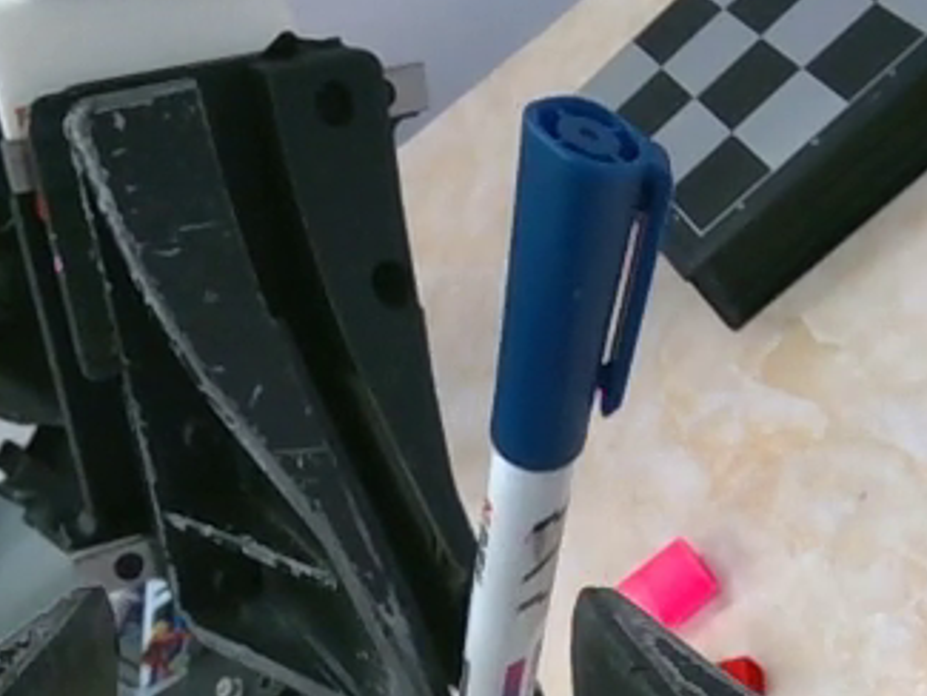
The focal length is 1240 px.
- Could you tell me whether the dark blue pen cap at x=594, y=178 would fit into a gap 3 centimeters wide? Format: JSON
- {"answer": true}
